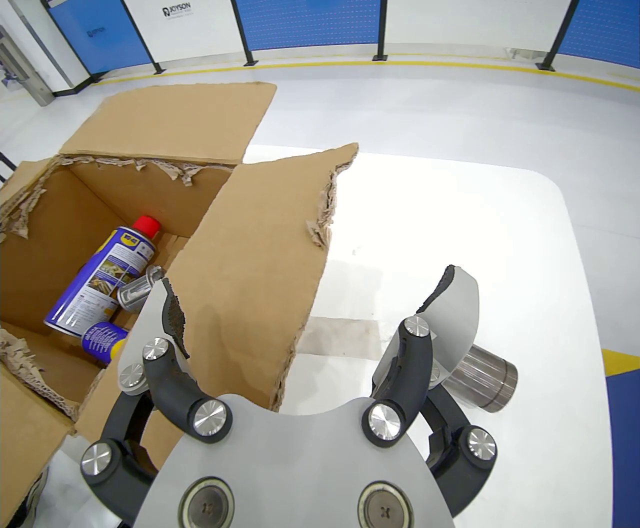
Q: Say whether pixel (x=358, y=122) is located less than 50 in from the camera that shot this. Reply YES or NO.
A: NO
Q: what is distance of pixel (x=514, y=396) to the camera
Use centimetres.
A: 23.1
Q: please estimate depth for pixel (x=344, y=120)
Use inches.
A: 66.8
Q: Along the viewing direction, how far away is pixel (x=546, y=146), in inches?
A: 49.5
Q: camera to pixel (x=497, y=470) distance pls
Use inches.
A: 8.0
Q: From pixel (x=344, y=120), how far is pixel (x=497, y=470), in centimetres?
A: 192.7
